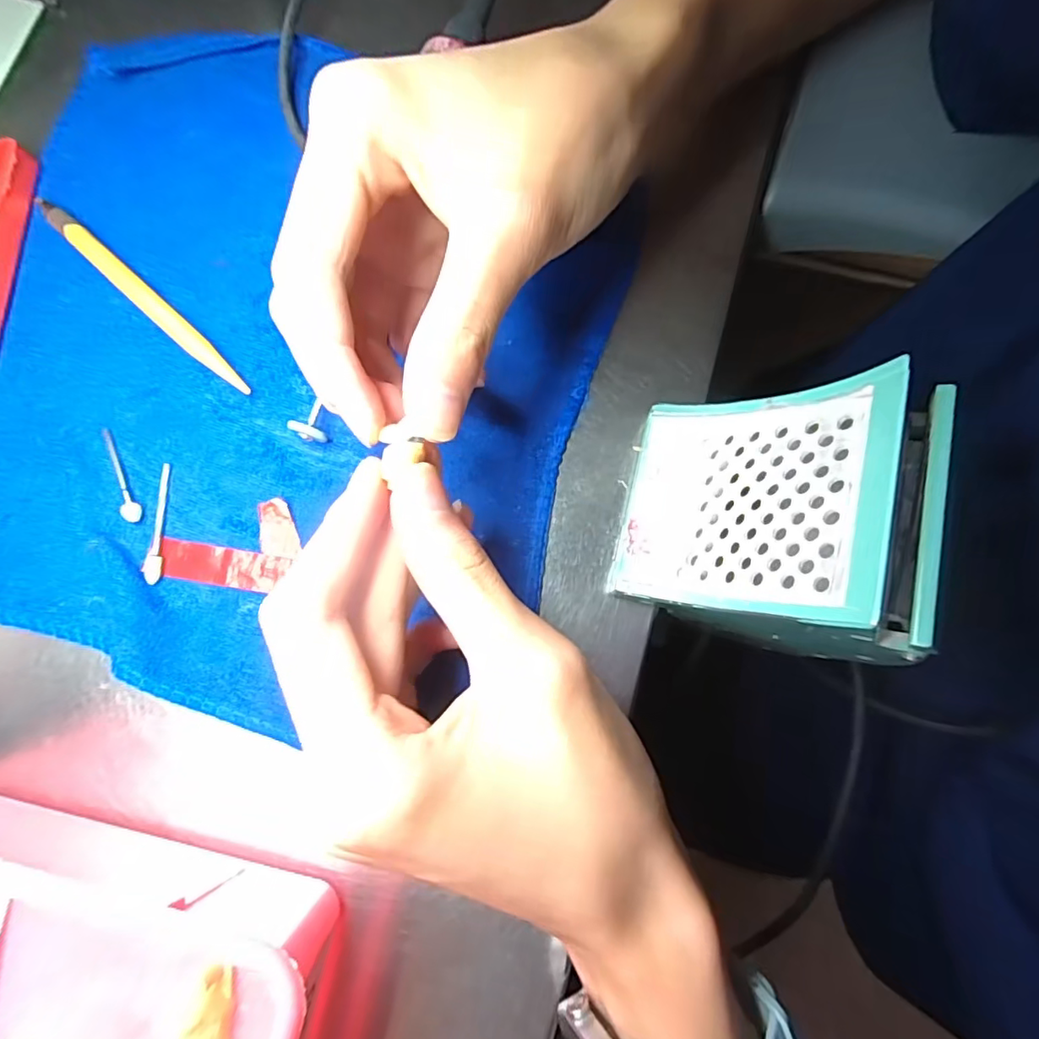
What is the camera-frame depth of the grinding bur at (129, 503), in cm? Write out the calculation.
Edges: (102, 432), (140, 521)
True span parallel to the image plane ≈ 3.8 cm
Span in pixels = sqrt((140 - 102)^2 + (521 - 432)^2) = 97 px
Focal length ≈ 570 px
Depth = focal length * true span / span in pixels = 570 * 3.8 / 97 = 22.3 cm
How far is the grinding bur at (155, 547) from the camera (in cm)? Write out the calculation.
Edges: (164, 463), (154, 584)
True span parallel to the image plane ≈ 4.6 cm
Span in pixels = sqrt((164 - 154)^2 + (584 - 463)^2) = 121 px
Depth = focal length * true span / span in pixels = 570 * 4.6 / 121 = 21.7 cm
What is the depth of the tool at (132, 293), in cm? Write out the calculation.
Edges: (37, 200), (249, 393)
True span parallel to the image plane ≈ 12.0 cm
Span in pixels = sqrt((249 - 37)^2 + (393 - 200)^2) = 287 px
Depth = focal length * true span / span in pixels = 570 * 12.0 / 287 = 23.8 cm
